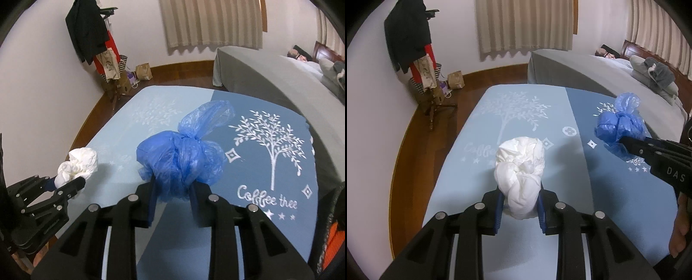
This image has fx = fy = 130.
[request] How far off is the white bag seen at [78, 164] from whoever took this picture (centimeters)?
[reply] 15 centimeters
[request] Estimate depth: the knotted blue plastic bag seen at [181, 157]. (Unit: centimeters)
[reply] 11 centimeters
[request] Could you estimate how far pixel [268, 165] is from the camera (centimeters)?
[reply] 20 centimeters
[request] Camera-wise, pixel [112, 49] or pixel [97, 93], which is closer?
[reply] Pixel [112, 49]
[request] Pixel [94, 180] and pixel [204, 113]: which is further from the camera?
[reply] Pixel [94, 180]
